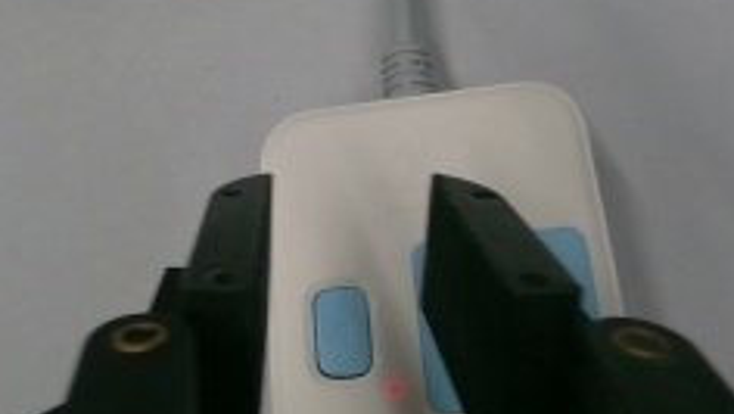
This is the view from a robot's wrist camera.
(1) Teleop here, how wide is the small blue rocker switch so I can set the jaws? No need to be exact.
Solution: around 1 centimetre
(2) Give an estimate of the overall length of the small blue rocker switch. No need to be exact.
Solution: around 2 centimetres
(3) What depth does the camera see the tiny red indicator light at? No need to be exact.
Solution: around 13 centimetres
